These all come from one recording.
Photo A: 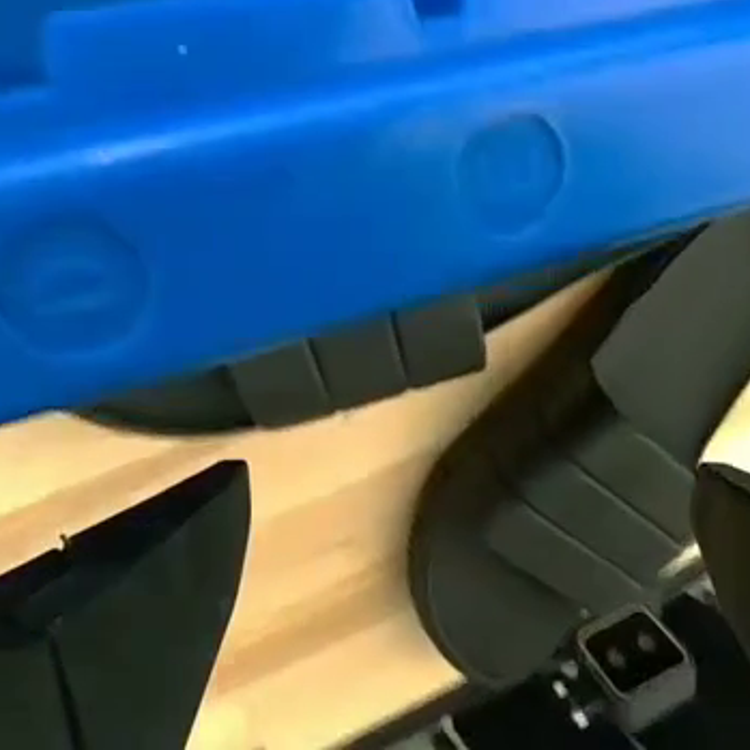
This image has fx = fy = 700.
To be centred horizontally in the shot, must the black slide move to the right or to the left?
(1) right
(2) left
2
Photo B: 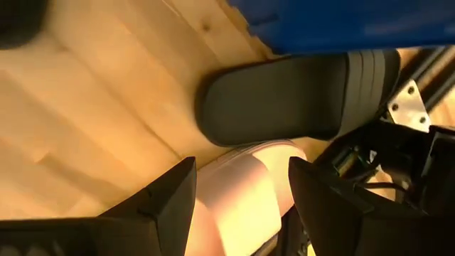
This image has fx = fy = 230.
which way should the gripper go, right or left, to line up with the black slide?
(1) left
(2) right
2
